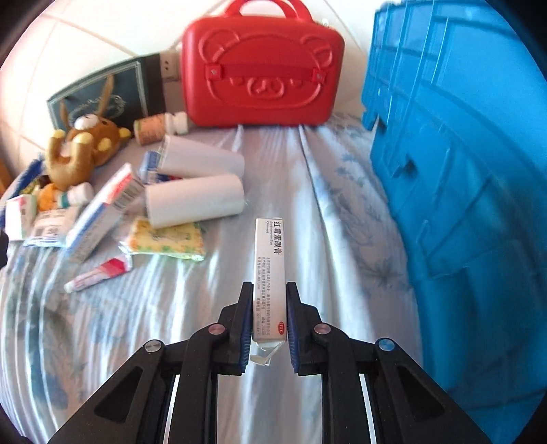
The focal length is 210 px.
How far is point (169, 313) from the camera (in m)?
0.160
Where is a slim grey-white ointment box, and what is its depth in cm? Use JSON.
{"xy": [269, 269], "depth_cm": 10.9}
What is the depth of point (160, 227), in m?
0.189
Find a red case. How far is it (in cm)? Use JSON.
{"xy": [261, 71], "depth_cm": 27.9}
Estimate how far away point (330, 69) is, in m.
0.284
